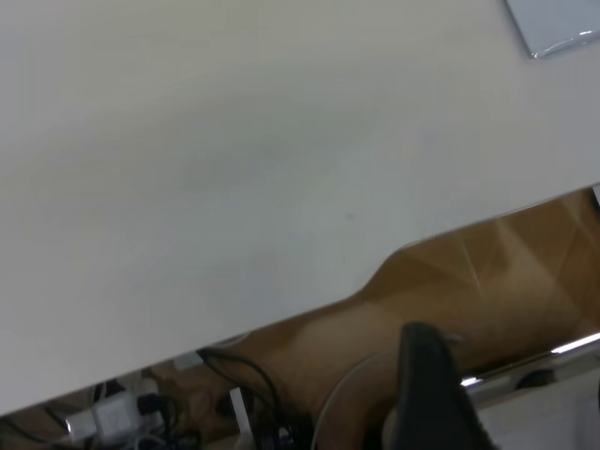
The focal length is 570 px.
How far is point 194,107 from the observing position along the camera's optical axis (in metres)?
0.46

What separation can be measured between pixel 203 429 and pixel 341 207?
3.076ft

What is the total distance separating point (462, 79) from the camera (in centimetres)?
46.9

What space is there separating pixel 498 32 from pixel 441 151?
0.12m

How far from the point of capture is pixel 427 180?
1.479ft

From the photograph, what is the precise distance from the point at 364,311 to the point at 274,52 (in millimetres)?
900

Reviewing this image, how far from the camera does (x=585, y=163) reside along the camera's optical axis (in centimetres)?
45.7

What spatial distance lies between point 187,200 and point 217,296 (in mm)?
79

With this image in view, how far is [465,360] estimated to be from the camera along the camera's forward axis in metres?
1.28

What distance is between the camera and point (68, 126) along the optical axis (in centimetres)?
45.3

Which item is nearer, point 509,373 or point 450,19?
point 450,19

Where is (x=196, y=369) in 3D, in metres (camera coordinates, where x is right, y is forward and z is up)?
(-0.240, 1.256, -0.301)

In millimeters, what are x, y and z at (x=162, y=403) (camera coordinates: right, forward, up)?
(-302, 1215, -362)

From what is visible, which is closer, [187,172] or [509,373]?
[187,172]

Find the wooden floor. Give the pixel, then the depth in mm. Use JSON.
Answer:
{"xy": [487, 272], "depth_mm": 1320}

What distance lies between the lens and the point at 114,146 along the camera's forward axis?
450 millimetres

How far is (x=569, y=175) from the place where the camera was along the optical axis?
0.46 m
